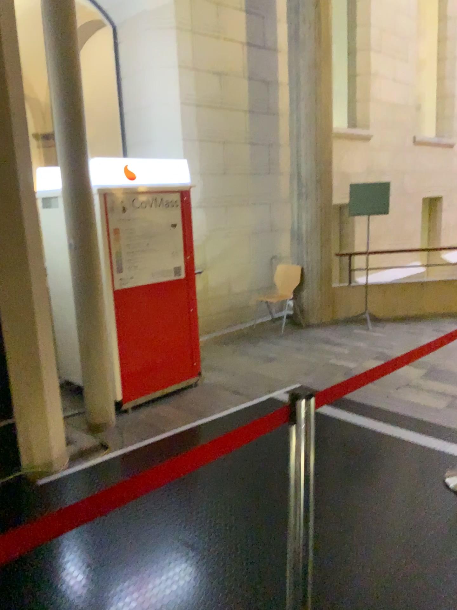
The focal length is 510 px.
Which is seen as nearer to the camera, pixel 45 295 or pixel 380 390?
pixel 45 295

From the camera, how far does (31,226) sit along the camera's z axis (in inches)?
115

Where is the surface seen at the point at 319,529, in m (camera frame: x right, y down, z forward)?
(0.44, 1.10, 2.43)

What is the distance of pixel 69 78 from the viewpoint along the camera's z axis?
3.43 metres

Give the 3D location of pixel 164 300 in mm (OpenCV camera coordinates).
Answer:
(-551, 17, 4418)

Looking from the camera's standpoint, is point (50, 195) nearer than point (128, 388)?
No

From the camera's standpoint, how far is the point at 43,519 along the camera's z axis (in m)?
0.85

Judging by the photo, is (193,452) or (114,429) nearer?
(193,452)

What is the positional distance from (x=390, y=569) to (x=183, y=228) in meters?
3.10

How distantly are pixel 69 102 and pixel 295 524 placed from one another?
312 cm

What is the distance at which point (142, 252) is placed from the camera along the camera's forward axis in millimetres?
4188

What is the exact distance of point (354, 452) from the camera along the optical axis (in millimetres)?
3279

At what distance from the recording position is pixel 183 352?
15.2ft

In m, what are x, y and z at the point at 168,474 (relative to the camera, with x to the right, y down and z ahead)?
(-0.11, 0.34, 0.97)

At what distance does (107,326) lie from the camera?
3820 mm

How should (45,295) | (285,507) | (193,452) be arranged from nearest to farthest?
1. (193,452)
2. (285,507)
3. (45,295)

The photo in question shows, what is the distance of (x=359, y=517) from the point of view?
2553 millimetres

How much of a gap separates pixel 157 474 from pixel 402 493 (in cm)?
227

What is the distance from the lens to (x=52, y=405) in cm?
313

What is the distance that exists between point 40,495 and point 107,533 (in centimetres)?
48

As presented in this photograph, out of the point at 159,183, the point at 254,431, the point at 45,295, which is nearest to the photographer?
the point at 254,431

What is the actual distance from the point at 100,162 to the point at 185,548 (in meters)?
2.81

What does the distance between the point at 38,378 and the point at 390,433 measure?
2.41 metres
